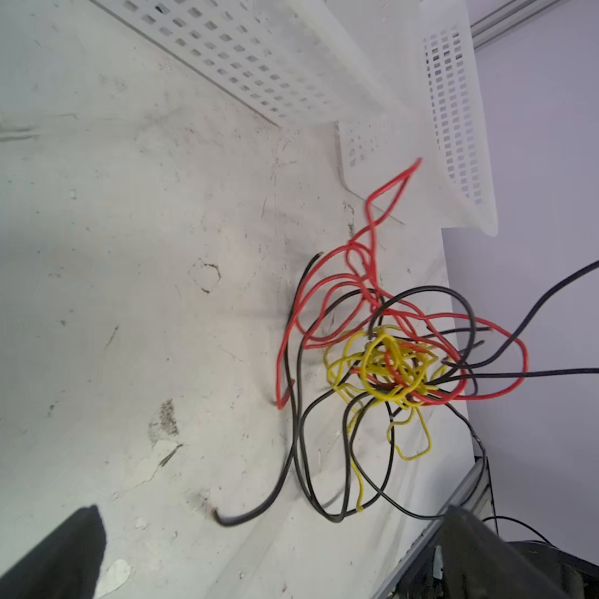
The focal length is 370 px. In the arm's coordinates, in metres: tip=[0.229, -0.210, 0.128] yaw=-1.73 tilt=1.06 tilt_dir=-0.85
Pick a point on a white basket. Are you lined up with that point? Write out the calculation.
White basket: at (273, 50)
Where the gripper would land, going straight down: (86, 492)
Error right in the image ≈ 0.045 m
Error up in the image ≈ 0.219 m
Image right, in the arm's axes = (cos(yaw), sin(yaw)) = (cos(-1.73), sin(-1.73)) = (-0.159, -0.987)
Image up, in the arm's axes = (-sin(yaw), cos(yaw)) = (0.987, -0.159)
Move = error right × image right + error up × image up = 0.045 × (-0.159, -0.987) + 0.219 × (0.987, -0.159) = (0.209, -0.079) m
Target = tip + move = (0.229, -0.210) + (0.209, -0.079) = (0.438, -0.289) m
Length of the move = √(0.209² + (-0.079)²) = 0.223 m
Lined up (within 0.02 m)? 0.223 ≥ 0.02, so no
